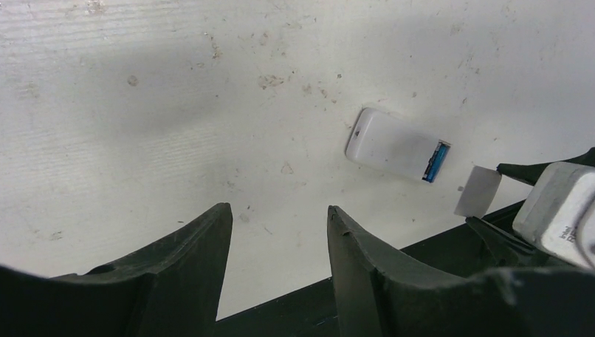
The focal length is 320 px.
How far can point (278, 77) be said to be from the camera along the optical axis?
26.2 cm

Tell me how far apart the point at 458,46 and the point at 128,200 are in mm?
345

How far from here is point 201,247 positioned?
0.322 ft

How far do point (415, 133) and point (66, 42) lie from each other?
29.8cm

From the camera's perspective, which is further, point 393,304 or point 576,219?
point 576,219

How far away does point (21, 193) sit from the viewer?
0.210 meters

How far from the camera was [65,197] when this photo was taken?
0.727 ft

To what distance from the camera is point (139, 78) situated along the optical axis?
0.715ft

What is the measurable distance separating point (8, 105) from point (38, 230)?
0.290 feet

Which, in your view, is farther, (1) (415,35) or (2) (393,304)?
(1) (415,35)

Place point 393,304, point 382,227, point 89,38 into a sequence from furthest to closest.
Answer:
point 382,227 > point 89,38 > point 393,304

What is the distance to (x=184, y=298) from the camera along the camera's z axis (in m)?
0.082

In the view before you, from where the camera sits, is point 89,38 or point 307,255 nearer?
point 89,38

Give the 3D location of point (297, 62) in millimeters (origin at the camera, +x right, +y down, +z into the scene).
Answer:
(-1, -87, 264)

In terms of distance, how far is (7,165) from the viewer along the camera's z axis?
0.659ft

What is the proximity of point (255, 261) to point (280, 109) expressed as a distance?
0.492 ft

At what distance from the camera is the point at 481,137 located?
1.317 ft

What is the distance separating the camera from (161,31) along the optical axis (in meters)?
0.214

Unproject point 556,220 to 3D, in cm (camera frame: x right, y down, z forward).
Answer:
(11.1, 2.2, 13.8)

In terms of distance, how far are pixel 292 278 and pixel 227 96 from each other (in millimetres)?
204

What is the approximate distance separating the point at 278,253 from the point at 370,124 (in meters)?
0.155

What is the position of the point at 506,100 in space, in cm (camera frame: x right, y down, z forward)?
(25.7, -8.4, 39.7)

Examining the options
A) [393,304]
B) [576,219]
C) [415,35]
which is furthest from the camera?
[415,35]
